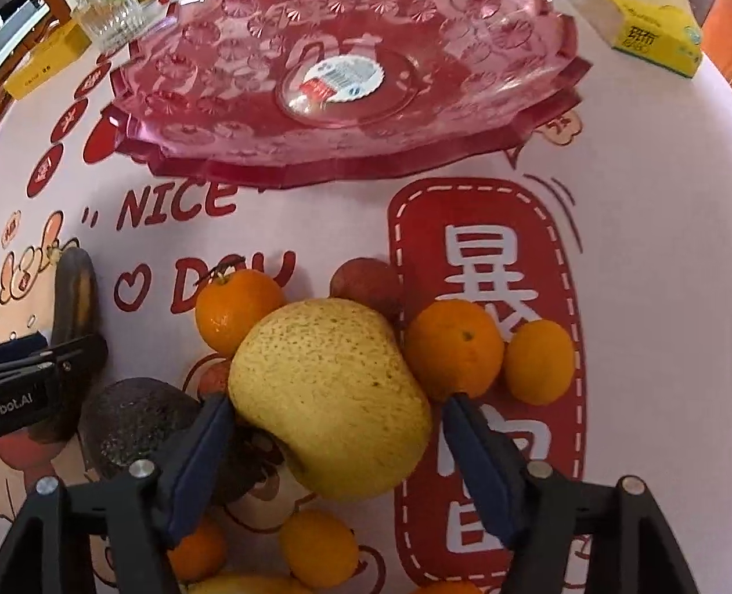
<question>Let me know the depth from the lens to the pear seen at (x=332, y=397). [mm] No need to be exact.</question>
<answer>91</answer>
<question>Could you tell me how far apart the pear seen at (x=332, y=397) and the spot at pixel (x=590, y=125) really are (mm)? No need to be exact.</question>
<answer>243</answer>
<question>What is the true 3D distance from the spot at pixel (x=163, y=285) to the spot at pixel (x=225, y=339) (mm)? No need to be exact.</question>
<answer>71</answer>
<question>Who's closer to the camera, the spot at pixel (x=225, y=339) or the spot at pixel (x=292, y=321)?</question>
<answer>spot at pixel (x=292, y=321)</answer>
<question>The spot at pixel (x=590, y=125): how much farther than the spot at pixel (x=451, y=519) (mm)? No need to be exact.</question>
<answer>56</answer>
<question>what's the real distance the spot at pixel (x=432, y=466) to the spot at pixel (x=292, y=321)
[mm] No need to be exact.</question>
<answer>93</answer>
